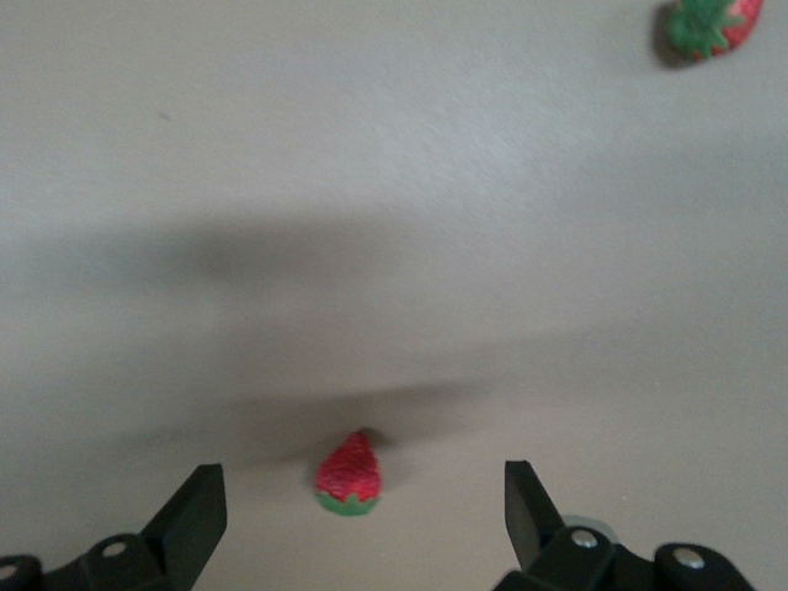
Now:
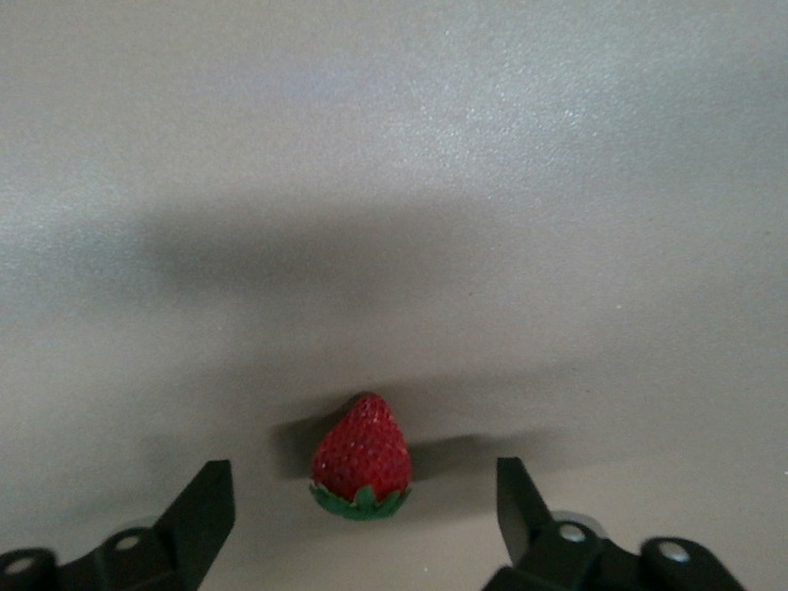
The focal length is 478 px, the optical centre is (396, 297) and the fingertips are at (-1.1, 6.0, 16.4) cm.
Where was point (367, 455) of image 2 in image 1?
[355, 474]
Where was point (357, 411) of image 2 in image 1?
[349, 444]
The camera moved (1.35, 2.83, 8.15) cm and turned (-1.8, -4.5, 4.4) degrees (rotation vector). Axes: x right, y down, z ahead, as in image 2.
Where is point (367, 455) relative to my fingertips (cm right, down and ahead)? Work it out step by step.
In image 1: (355, 474)
Lens distortion: small
Corrected for the turn = (355, 474) rotated by (1.8, 4.5, -4.4) degrees = (406, 458)
Shift in x = 406 − 367 = 39 px
Pixels from centre = 406 − 396 = 10 px
Depth = (focal length × move right − pixels from centre × move ahead) / shift = (478 × 1.35 − 10 × 8.15) / 39 = (645.3 − 81.5) / 39 = 563.8 / 39 = 14.5 cm
Right of the camera = (x − centre x) × depth / focal length = (367 − 396) × 14.5 / 478 = -0.9 cm
Down from the camera = (y − centre y) × depth / focal length = (455 − 297) × 14.5 / 478 = 4.8 cm
Offset = (right, down, depth) − fingertips = (-0.9, 4.8, 14.5) − (-1.1, 6.0, 16.4) = (0.2, -1.2, -1.9) cm
If I closed now, would that point be between the fingertips? maybe
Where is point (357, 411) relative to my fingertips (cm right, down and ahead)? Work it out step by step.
In image 1: (349, 444)
Lens distortion: small
Corrected for the turn = (349, 444) rotated by (1.8, 4.5, -4.4) degrees = (398, 429)
Shift in x = 398 − 357 = 41 px
Pixels from centre = 398 − 396 = 2 px
Depth = (focal length × move right − pixels from centre × move ahead) / shift = (478 × 1.35 − 2 × 8.15) / 41 = (645.3 − 16.3) / 41 = 629 / 41 = 15.3 cm
Right of the camera = (x − centre x) × depth / focal length = (357 − 396) × 15.3 / 478 = -1.2 cm
Down from the camera = (y − centre y) × depth / focal length = (411 − 297) × 15.3 / 478 = 3.6 cm
Offset = (right, down, depth) − fingertips = (-1.2, 3.6, 15.3) − (-1.1, 6.0, 16.4) = (-0.1, -2.4, -1.1) cm
If I closed now, would that point be between the fingertips? no
